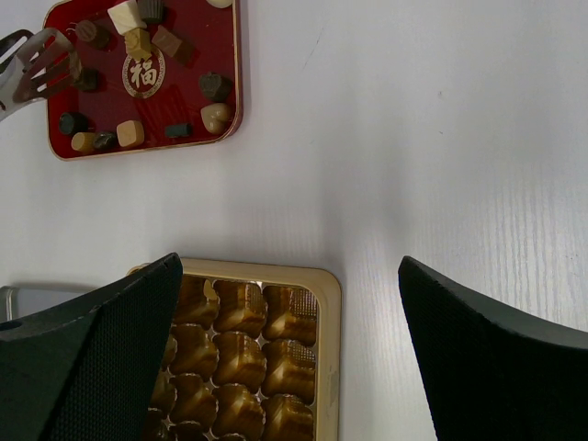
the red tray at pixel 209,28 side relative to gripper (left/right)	Left
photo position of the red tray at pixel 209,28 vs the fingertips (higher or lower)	Higher
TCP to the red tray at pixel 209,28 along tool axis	27 cm
